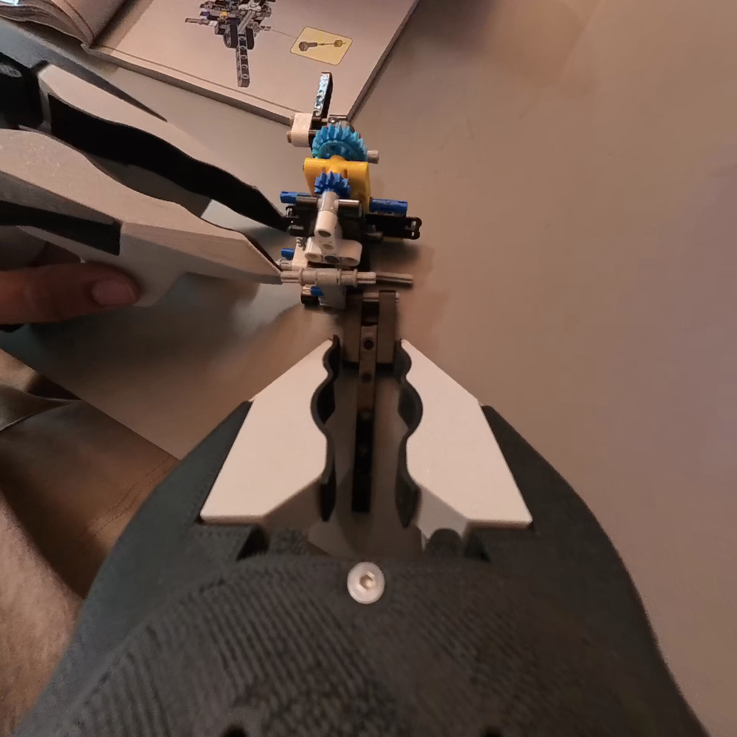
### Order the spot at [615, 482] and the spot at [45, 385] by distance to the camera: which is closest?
the spot at [615, 482]

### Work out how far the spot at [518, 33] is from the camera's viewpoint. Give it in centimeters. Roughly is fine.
19 cm

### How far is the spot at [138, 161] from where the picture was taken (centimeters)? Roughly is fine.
14 cm

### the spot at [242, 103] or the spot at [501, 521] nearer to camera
the spot at [501, 521]

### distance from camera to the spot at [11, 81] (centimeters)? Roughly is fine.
11 cm

